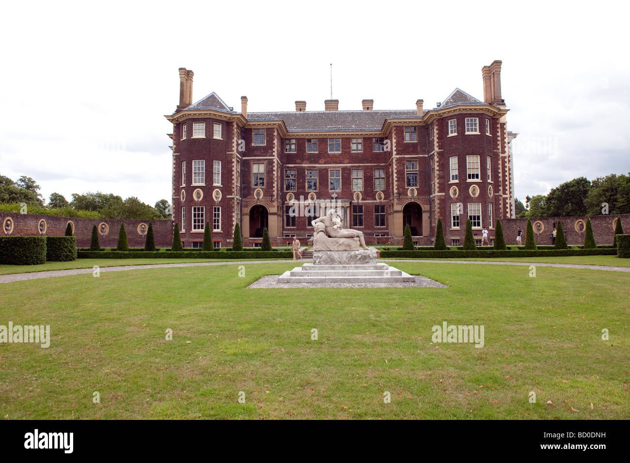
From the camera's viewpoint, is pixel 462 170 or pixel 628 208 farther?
pixel 628 208

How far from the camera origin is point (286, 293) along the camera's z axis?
10.5 metres

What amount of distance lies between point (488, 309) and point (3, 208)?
4947 cm

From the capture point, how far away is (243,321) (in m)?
7.17

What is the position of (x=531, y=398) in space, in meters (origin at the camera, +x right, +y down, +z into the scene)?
(2.37, 1.83, 3.79)

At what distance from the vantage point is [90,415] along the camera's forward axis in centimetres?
356

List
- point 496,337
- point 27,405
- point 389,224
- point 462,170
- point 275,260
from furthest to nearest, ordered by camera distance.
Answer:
point 389,224 > point 462,170 > point 275,260 > point 496,337 > point 27,405

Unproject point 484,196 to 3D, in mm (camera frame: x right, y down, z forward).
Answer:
(16531, -3372, 33812)

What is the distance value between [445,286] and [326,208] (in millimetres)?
30286

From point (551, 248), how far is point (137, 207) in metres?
58.1

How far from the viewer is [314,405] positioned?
146 inches

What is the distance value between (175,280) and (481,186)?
30505 mm

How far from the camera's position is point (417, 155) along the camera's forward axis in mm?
38781

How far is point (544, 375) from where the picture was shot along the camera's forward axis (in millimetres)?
4469

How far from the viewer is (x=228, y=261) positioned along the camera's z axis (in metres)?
23.7

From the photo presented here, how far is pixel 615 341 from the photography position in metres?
5.79

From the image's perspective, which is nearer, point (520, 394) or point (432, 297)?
point (520, 394)

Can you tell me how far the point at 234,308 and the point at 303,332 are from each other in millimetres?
2710

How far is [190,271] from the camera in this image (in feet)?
54.2

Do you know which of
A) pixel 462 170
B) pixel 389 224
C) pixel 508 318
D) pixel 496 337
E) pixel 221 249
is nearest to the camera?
pixel 496 337

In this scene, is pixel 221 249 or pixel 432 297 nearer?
pixel 432 297

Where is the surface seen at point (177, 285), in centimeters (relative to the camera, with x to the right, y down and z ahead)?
(-472, 187, 1190)
